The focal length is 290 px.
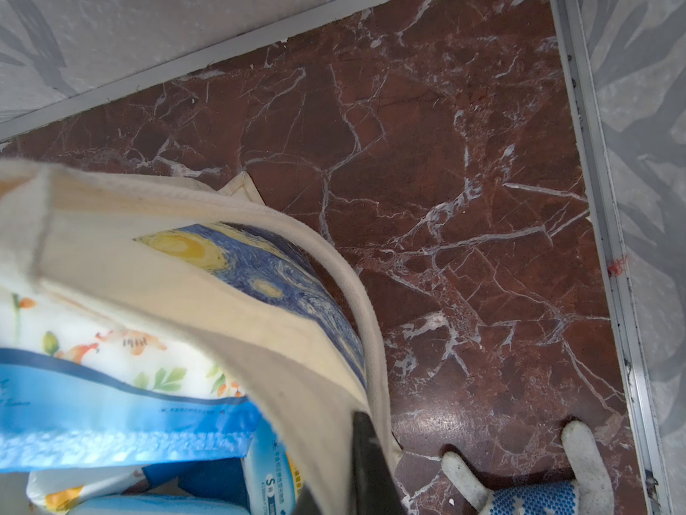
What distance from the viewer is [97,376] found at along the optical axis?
11.3 cm

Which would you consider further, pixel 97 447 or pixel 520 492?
pixel 520 492

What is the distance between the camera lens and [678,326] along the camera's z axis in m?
0.29

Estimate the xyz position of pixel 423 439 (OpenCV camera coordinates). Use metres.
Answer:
(0.095, 0.198, 0.335)

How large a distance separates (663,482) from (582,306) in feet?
0.79

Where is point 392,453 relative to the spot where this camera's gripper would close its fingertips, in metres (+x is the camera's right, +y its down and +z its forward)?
(0.056, 0.161, 0.239)

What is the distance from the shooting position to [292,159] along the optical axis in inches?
13.26

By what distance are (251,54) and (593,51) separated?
15.41 inches

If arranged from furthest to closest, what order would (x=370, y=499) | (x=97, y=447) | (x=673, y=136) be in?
(x=673, y=136) > (x=97, y=447) > (x=370, y=499)

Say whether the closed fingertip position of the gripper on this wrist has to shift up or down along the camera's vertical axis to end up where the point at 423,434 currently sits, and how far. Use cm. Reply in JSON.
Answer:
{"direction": "down", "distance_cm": 14.1}

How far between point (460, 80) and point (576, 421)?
0.37 metres

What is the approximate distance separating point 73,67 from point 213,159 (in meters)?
0.19

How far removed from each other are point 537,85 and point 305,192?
0.876 feet

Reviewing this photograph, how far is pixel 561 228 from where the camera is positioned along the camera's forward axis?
30.4 centimetres

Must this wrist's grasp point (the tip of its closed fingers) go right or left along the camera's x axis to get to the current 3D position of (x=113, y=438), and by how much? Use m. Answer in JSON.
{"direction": "left", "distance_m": 0.095}

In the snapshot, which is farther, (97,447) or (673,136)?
(673,136)

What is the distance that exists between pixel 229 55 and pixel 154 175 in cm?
16.3

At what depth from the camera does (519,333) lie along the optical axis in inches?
12.40

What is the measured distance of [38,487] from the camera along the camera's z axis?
15.9 centimetres

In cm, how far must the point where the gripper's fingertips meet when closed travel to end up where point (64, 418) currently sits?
10.7

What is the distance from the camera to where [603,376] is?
306 millimetres

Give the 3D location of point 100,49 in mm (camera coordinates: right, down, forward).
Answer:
(-276, -222, 333)

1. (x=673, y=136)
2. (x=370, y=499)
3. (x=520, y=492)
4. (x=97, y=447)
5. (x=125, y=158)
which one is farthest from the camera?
(x=125, y=158)

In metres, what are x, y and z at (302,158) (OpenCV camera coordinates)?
(-0.047, -0.106, 0.335)

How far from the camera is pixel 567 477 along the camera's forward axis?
1.037ft

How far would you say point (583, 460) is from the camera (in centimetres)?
30.7

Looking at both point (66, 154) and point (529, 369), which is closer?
point (529, 369)
